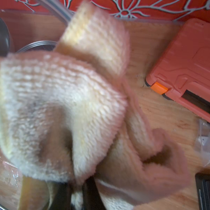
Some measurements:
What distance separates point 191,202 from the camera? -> 35.9 cm, roughly.
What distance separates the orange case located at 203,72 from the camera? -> 34.3 cm, roughly.
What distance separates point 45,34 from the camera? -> 43.5 cm, roughly.
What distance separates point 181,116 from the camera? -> 38.7 cm, roughly.
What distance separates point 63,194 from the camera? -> 6.0 cm, roughly.
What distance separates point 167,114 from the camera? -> 38.7 cm, roughly.
